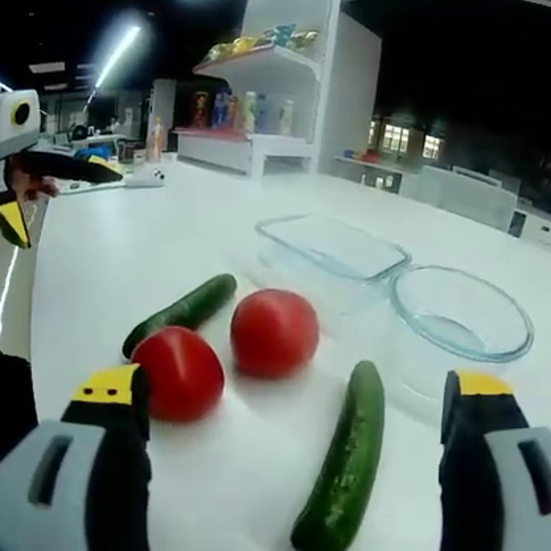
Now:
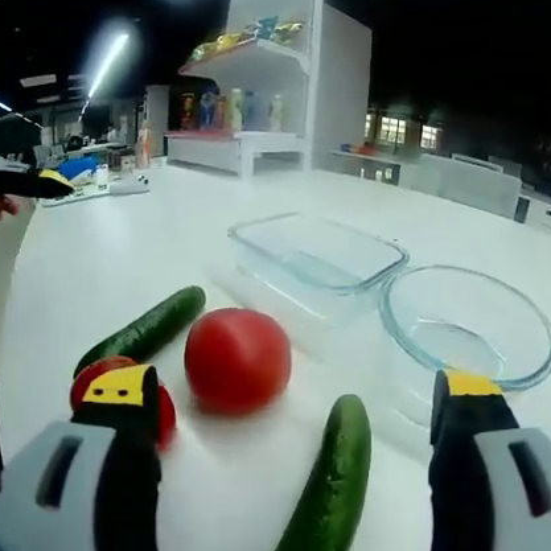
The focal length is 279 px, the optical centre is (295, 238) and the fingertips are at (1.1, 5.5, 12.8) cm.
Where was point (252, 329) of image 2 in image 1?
[289, 306]
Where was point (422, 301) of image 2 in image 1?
[422, 296]
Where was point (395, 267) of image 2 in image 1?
[400, 265]
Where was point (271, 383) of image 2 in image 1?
[303, 352]
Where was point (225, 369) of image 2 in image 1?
[267, 338]
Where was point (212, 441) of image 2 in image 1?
[253, 401]
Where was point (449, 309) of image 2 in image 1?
[444, 305]
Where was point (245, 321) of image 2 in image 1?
[284, 299]
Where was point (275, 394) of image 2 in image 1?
[305, 361]
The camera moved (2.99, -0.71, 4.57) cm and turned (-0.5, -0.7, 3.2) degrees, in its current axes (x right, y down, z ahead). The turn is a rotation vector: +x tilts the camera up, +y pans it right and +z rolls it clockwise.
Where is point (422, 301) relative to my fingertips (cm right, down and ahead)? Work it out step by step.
Same point in image 1: (422, 296)
Lens distortion: too large to triangulate
Depth by eye ≈ 26.8 cm
Right of the camera ≈ 13.4 cm
Down from the camera ≈ 6.8 cm
Offset = (right, down, depth) - fingertips = (13.4, 6.8, 26.8) - (1.1, 5.5, 12.8) = (12.3, 1.3, 14.0) cm
Is that point where the fingertips would close? no
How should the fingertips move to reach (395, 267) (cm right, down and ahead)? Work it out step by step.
Same point in image 1: (400, 265)
Lens distortion: too large to triangulate
Depth by eye ≈ 26.1 cm
Right of the camera ≈ 9.9 cm
Down from the camera ≈ 2.9 cm
Offset = (right, down, depth) - fingertips = (9.9, 2.9, 26.1) - (1.1, 5.5, 12.8) = (8.8, -2.6, 13.3) cm
Is that point where the fingertips would close? no
